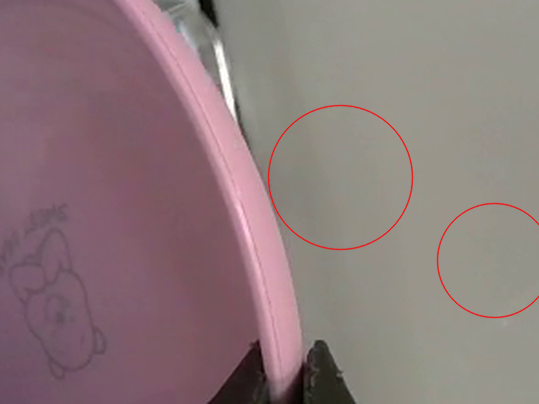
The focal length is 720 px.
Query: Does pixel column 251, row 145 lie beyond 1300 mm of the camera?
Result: no
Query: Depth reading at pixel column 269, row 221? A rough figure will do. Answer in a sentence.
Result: The estimated depth of pixel column 269, row 221 from the camera is 129 mm.
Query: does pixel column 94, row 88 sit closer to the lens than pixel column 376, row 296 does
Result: yes
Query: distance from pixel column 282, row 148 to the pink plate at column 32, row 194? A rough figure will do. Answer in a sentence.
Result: As the crow flies, pixel column 282, row 148 to the pink plate at column 32, row 194 is 338 mm.
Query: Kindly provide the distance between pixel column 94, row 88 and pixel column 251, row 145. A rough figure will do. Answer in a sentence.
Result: The real-world distance between pixel column 94, row 88 and pixel column 251, row 145 is approximately 373 mm.
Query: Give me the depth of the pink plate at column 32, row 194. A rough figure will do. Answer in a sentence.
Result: The pink plate at column 32, row 194 sits 215 mm from the camera.
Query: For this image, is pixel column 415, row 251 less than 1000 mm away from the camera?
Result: yes
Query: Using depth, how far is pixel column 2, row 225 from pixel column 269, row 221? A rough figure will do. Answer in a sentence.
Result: In the real scene, pixel column 2, row 225 and pixel column 269, row 221 are separated by 126 mm, point to point.
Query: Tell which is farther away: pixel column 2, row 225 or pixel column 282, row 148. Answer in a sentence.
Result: Between pixel column 2, row 225 and pixel column 282, row 148, the more distant from the lens is pixel column 282, row 148.
